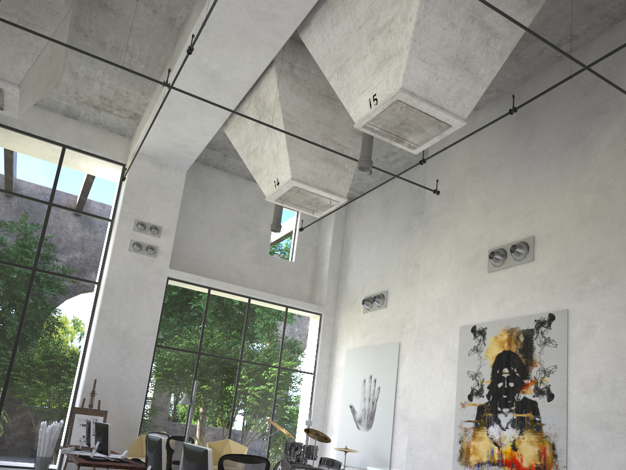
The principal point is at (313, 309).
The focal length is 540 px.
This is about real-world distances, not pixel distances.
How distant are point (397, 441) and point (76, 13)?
10.8 m

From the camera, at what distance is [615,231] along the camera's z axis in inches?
317

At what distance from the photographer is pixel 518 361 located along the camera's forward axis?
909cm

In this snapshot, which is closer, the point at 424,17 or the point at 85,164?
the point at 424,17

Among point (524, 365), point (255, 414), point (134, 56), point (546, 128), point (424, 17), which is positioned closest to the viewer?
point (424, 17)

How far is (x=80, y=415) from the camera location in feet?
37.8

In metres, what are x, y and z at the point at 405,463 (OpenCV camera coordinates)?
(2.03, 3.36, 11.75)

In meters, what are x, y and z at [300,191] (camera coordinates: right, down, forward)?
(-0.23, -2.18, 9.88)

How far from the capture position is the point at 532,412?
8.63 metres

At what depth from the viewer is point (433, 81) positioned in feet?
23.3

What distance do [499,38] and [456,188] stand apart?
455cm

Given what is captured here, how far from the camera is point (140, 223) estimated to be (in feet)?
43.4

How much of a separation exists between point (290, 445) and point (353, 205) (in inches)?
300

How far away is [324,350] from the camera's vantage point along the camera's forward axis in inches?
606

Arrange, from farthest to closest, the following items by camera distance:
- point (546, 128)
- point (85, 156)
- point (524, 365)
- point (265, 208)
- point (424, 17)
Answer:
point (85, 156) → point (265, 208) → point (546, 128) → point (524, 365) → point (424, 17)

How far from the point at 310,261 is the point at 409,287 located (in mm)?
4386

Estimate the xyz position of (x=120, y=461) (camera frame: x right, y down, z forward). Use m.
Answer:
(-3.01, 2.37, 8.39)

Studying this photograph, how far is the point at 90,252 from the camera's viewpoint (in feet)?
103

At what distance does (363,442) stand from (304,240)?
651 cm

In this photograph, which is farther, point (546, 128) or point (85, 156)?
point (85, 156)

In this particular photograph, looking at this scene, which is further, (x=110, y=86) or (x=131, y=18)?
(x=110, y=86)

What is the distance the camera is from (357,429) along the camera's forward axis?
13545 millimetres

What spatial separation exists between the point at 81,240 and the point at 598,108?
1138 inches
